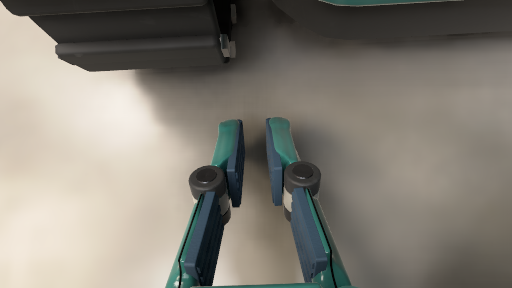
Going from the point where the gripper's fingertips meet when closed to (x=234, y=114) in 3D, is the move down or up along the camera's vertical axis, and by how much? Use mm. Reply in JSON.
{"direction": "up", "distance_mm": 24}

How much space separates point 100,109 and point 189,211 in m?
0.094

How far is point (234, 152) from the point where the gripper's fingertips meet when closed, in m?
0.022

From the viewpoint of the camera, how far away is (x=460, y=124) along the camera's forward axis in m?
0.163

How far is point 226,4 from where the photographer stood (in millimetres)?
174

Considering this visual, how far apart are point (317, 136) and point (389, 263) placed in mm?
86

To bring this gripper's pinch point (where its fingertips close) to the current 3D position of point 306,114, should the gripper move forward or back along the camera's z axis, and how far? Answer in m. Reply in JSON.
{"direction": "forward", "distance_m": 0.031}

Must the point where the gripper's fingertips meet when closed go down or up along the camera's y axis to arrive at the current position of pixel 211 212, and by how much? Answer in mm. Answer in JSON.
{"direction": "down", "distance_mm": 21}

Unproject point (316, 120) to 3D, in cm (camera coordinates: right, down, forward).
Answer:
(4.0, -1.6, 16.7)

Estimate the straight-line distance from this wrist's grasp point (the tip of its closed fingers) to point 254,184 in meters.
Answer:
0.032

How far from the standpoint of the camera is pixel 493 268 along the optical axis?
0.478 ft

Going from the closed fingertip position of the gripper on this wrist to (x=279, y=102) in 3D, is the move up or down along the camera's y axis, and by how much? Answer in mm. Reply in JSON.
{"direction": "up", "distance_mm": 32}

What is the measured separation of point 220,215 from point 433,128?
14.8 centimetres

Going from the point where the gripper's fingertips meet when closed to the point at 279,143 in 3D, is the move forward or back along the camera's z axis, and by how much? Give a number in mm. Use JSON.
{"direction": "back", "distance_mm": 18}

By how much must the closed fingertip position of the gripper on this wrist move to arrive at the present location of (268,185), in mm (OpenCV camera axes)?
(8, 22, 23)

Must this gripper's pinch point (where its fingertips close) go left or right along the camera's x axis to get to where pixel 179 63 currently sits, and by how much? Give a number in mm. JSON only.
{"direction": "left", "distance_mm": 39}

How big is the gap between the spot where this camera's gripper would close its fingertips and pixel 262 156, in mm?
27

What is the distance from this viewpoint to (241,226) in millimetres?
154

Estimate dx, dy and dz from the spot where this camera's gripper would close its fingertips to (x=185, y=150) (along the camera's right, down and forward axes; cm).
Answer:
(-4.6, 0.0, 2.9)

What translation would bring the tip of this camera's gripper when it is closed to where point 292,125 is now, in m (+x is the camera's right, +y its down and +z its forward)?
(0.025, -0.016, 0.030)
